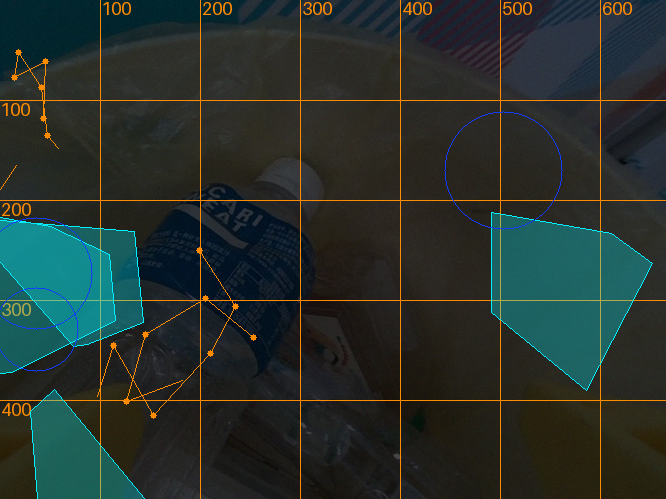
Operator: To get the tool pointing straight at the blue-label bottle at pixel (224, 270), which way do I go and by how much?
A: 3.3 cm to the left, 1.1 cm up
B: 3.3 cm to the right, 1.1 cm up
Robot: A
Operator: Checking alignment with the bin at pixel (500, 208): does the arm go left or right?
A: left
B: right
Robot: B
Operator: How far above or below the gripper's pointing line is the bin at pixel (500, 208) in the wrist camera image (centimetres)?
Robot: 1.3 cm up
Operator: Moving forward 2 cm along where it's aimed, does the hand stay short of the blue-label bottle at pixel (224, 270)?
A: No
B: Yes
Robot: B
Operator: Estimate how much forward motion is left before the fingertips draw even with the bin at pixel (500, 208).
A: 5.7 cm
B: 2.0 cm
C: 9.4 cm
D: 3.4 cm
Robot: C
